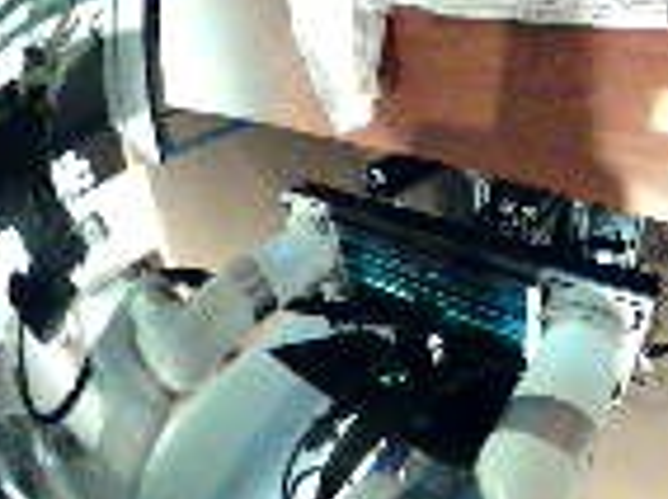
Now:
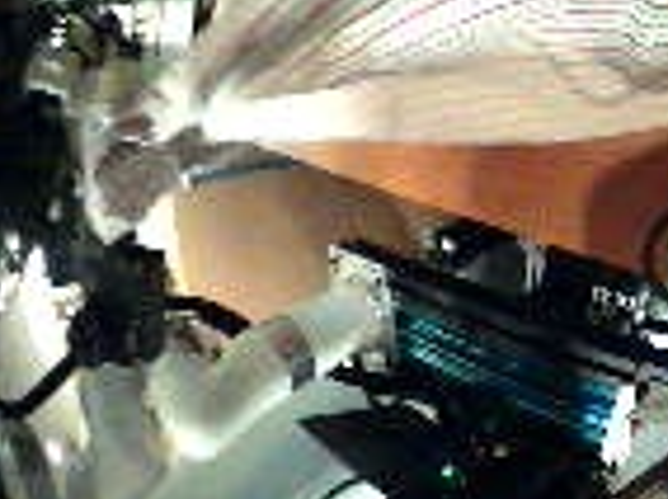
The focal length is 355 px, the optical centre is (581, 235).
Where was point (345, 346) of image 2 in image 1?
[302, 278]
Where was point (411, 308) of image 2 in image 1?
[352, 237]
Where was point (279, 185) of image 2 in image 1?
[240, 152]
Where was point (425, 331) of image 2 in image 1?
[367, 258]
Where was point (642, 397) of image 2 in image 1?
[547, 299]
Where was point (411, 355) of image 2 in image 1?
[362, 282]
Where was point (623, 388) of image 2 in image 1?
[529, 291]
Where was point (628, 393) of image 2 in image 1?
[534, 295]
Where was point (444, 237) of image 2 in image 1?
[376, 171]
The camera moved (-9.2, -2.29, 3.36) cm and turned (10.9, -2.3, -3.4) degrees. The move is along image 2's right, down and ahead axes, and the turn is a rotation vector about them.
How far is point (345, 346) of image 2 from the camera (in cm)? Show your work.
Same point in image 1: (302, 278)
Lens distortion: too large to triangulate
Depth by eye ≈ 40.1 cm
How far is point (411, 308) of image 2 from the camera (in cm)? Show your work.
Same point in image 1: (352, 237)
Lens distortion: too large to triangulate
Depth by eye ≈ 44.1 cm
